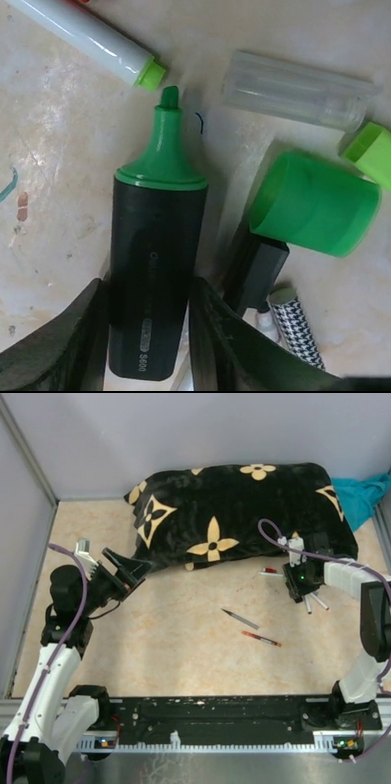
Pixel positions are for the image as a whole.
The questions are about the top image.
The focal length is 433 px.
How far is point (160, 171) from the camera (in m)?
0.120
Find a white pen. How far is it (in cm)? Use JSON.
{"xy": [72, 29], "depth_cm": 11.3}
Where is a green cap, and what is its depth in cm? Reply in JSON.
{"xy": [315, 204], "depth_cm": 12.5}
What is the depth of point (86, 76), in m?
0.125
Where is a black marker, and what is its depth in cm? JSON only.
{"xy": [157, 243], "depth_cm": 12.6}
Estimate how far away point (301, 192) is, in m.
0.125
